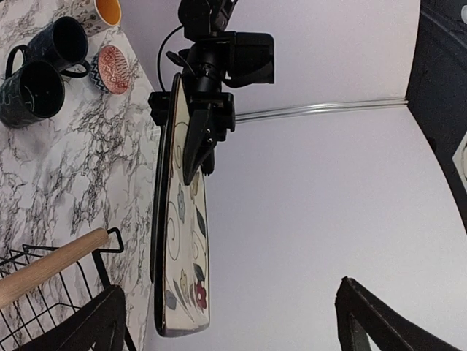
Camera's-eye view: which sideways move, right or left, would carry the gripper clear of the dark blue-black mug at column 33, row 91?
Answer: Right
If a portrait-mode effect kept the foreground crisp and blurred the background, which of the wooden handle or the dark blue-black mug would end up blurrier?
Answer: The dark blue-black mug
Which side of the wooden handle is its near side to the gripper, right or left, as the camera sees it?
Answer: Right
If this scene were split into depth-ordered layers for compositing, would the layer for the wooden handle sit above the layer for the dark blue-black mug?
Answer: Yes
